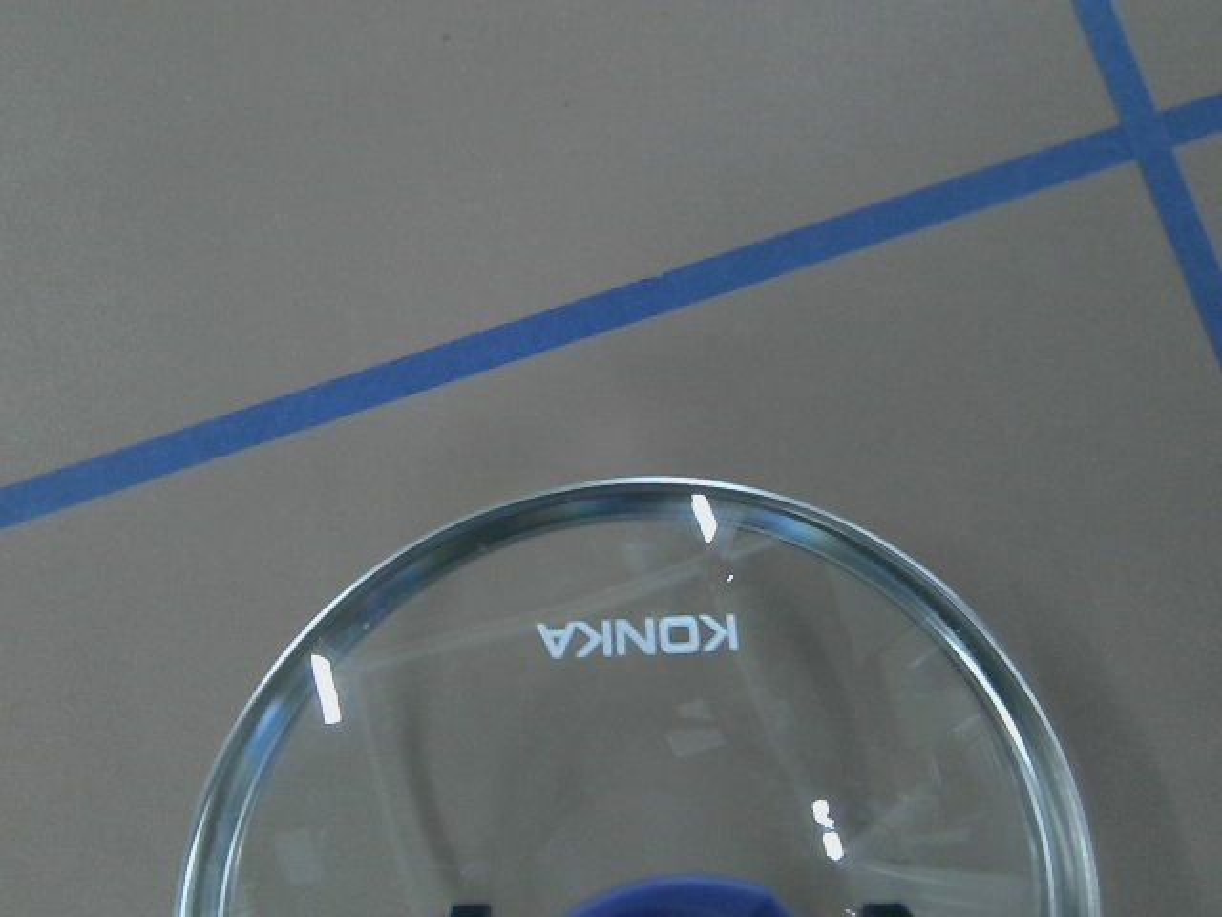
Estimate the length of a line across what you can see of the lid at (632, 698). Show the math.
True span ~ 17.2 cm
Endpoints: (252, 698), (1032, 698)
Apparent span = 1032 - 252 = 780 px
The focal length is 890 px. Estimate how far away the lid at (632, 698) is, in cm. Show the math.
Depth = focal length * true span / apparent span = 890 * 17.2 / 780 = 19.6 cm
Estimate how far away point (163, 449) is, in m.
0.226
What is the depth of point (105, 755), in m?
0.220
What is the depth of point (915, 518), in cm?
22.2
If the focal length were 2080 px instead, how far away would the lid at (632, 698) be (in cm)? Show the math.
Depth = focal length * true span / apparent span = 2080 * 17.2 / 780 = 45.9 cm
